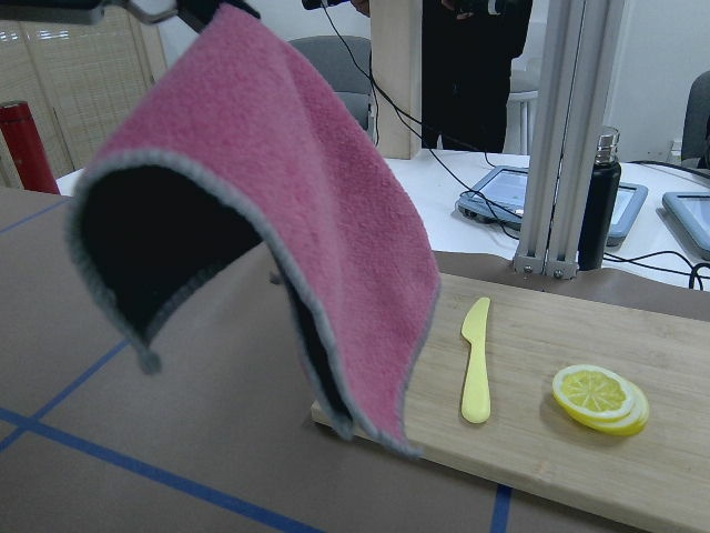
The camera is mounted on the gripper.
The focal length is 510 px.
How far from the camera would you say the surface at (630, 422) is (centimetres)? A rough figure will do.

38 cm

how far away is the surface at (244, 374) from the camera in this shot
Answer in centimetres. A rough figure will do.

49 cm

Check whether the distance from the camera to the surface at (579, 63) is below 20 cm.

Nope

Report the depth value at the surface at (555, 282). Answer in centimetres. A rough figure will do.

58 cm

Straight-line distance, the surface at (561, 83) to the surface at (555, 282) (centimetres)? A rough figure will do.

22 cm

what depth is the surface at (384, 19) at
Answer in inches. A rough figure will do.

46 in

